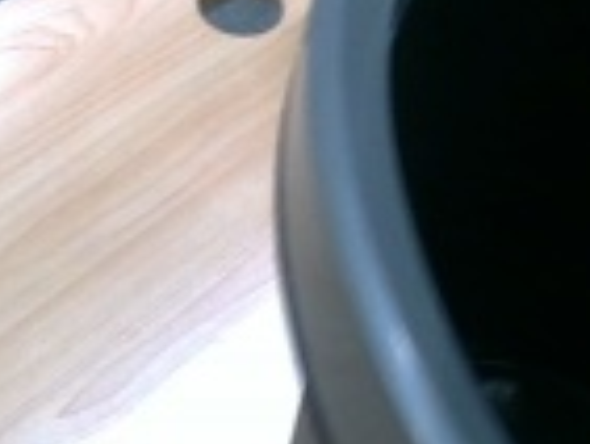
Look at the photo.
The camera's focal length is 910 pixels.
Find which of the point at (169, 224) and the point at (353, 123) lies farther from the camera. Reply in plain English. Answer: That's the point at (169, 224).
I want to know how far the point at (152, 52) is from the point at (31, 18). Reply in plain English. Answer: Straight line: 0.070 m.
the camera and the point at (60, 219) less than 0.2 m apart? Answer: No.
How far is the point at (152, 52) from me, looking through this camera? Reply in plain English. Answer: About 0.495 m.
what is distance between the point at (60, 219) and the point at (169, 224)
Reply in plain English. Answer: The distance is about 0.052 m.
